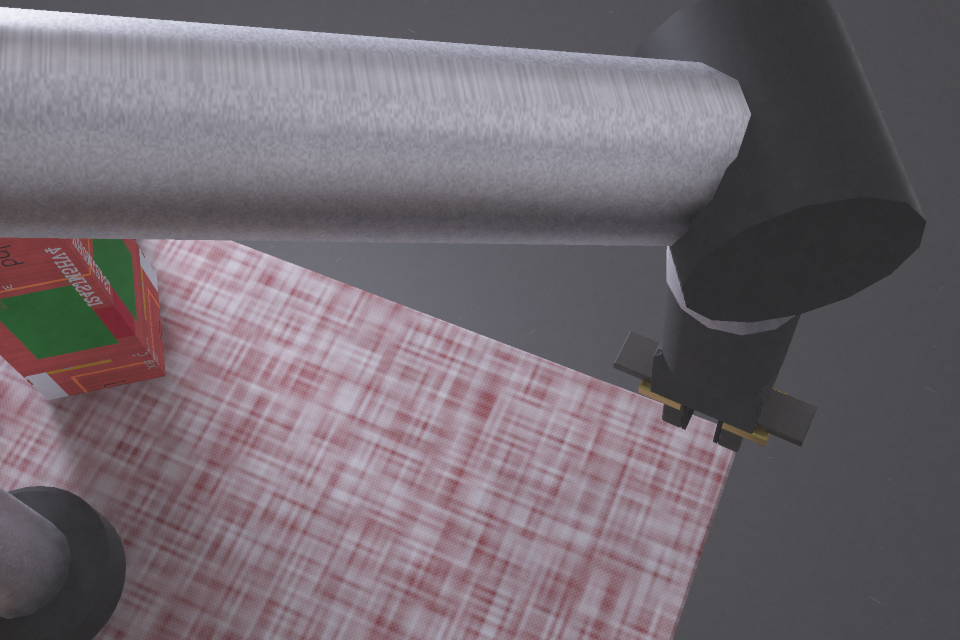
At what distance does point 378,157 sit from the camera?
252mm

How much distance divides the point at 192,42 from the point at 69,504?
40.0cm

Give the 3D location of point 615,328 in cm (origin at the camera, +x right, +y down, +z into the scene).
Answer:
(18.6, 1.2, 143.7)

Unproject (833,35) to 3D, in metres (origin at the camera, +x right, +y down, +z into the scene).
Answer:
(0.102, -0.082, 0.302)

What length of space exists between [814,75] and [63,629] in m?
0.460

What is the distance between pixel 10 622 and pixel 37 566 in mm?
49

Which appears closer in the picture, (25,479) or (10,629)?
(10,629)

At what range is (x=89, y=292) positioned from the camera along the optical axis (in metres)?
0.539

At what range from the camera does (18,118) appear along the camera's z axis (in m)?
0.225

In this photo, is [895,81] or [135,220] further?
[895,81]

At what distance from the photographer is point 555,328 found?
1439 millimetres

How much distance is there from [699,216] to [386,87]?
9.5 centimetres

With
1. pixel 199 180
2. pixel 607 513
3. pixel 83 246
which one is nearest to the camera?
pixel 199 180

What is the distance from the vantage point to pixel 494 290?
4.815ft

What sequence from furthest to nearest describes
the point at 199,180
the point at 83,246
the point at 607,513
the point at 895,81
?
the point at 895,81 > the point at 607,513 > the point at 83,246 > the point at 199,180

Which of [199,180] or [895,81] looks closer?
[199,180]

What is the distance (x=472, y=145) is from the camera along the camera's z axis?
259 millimetres

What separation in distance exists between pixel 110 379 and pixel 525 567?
0.272m

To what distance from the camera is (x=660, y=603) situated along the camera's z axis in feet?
1.885

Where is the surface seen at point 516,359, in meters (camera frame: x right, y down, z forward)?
(0.022, 0.024, 0.642)

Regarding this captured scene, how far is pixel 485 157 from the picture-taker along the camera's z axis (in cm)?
26.1

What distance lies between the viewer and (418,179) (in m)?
0.258

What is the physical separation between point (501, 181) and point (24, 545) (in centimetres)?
35.9
